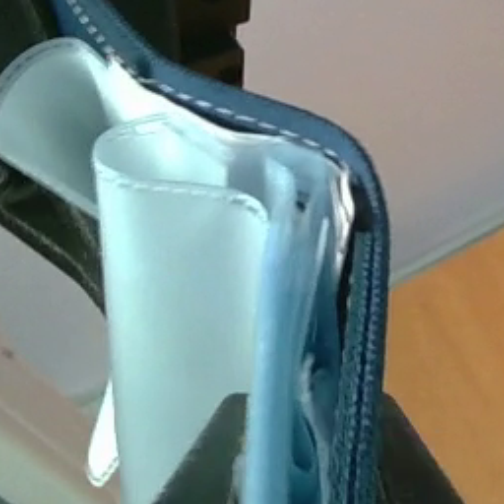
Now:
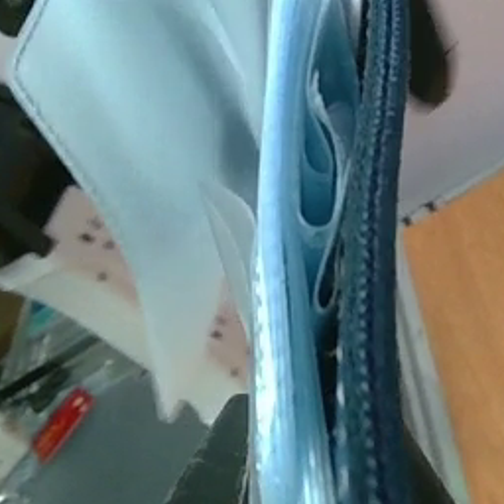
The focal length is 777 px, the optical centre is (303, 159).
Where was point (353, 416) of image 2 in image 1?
on the gripper
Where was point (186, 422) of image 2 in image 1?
out of view
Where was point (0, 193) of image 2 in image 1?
out of view
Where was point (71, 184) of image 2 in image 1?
out of view
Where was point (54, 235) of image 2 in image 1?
out of view
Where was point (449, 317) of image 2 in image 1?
hidden
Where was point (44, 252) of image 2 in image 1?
out of view
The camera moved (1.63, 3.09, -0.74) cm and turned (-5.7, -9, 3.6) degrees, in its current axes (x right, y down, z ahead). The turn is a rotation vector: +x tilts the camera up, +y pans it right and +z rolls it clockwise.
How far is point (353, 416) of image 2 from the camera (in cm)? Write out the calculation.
In image 1: it moves with the camera, so can't triangulate
Depth by eye ~ 6.4 cm
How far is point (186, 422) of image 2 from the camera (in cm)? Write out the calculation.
In image 1: out of view, so can't triangulate
Depth by eye ~ 77.8 cm
